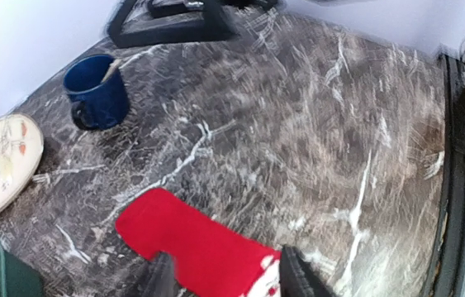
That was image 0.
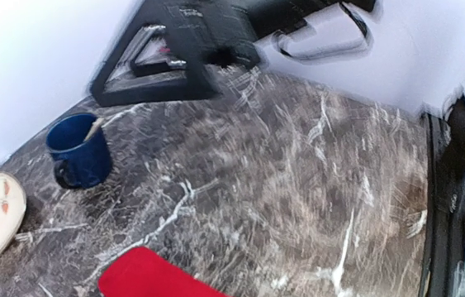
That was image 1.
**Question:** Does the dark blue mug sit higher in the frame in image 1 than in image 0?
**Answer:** No.

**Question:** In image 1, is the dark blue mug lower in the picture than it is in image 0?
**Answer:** Yes.

